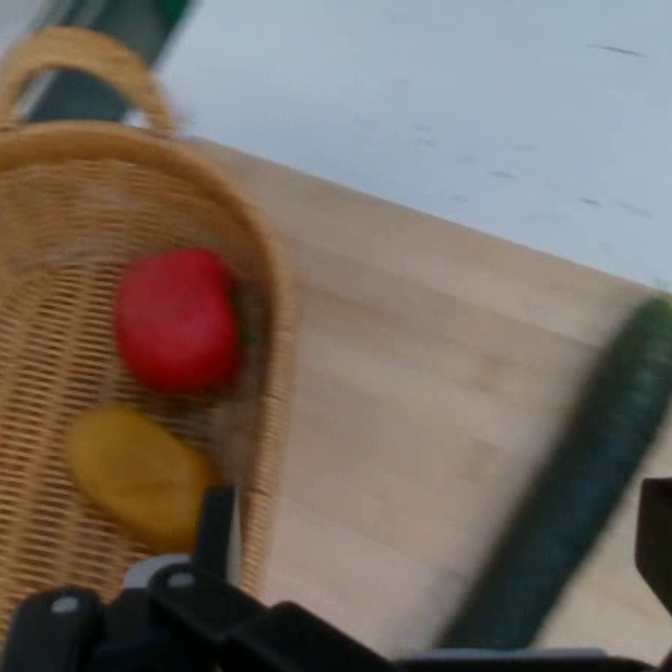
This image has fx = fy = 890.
1. If this image were shown on a transparent display and viewed from its front, is the long dark cucumber @ (578, 490) to the left or right of the red fruit @ (179, 317)?
1) right 2) left
1)
2. Suppose something hits the red fruit @ (179, 317) on the side opposite the long dark cucumber @ (578, 490). Does the red fruit @ (179, 317) move left or right in the image?
1) right 2) left
1)
